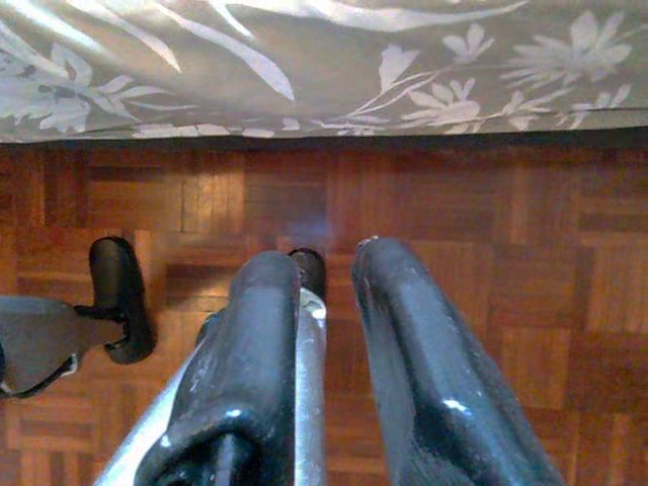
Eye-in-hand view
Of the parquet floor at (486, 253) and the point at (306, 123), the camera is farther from the parquet floor at (486, 253).
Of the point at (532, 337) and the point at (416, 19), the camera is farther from the point at (532, 337).
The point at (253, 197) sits 0.66 m from the camera.
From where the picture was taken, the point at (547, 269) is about 0.64 m away.
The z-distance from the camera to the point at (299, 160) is 0.64 m.
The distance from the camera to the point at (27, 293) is 0.71 m.
